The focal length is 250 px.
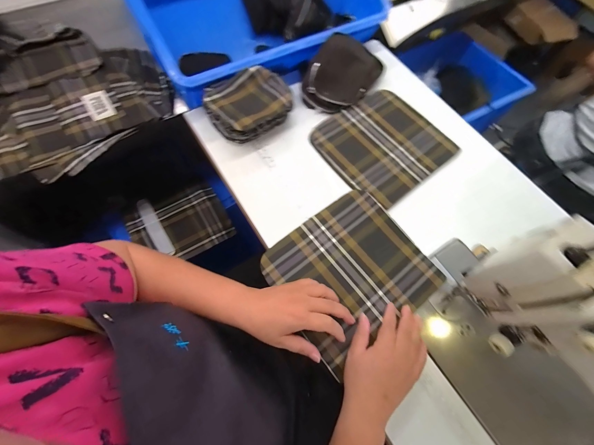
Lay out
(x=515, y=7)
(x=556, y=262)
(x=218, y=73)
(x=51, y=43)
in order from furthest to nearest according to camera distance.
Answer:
1. (x=515, y=7)
2. (x=51, y=43)
3. (x=218, y=73)
4. (x=556, y=262)

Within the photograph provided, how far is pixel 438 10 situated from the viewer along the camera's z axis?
3.072 ft

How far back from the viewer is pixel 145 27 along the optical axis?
0.693 metres

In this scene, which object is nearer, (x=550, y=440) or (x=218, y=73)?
(x=550, y=440)

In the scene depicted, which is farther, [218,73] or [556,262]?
[218,73]

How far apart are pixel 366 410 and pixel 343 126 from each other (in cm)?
49.0

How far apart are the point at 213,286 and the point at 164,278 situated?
69 mm

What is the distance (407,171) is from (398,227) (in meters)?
0.122

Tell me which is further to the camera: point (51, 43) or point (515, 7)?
point (515, 7)

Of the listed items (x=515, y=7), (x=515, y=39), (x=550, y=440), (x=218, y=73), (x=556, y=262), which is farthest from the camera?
(x=515, y=39)

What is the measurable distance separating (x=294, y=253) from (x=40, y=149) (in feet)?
1.802

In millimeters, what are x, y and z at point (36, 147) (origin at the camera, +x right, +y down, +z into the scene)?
(-517, -149, 503)

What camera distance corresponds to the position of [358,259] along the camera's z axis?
0.436 meters

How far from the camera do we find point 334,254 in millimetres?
436

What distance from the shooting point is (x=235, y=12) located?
29.06 inches

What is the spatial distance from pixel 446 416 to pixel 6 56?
103.0cm

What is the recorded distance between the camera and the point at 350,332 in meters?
0.389

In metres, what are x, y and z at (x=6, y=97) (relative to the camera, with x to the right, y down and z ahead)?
(-0.590, -0.254, 0.514)

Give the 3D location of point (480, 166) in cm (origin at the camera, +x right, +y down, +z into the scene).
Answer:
(39.1, -11.9, 53.9)

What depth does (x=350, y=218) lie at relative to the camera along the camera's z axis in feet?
1.525

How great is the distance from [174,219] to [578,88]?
1682mm

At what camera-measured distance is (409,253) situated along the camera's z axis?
17.51 inches

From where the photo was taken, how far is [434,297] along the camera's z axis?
1.362 ft
